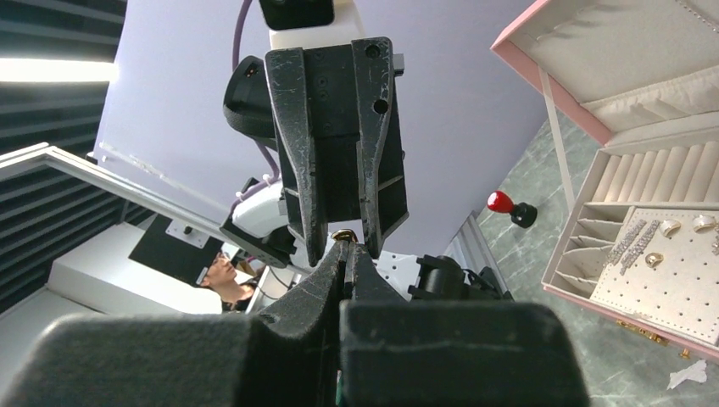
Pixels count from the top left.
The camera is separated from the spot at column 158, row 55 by 76 cm.
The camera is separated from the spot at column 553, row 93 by 40 cm.
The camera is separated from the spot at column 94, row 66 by 306 cm.
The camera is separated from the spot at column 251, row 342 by 3 cm.
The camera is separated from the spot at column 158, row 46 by 76 cm.
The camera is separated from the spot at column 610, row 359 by 38 cm.
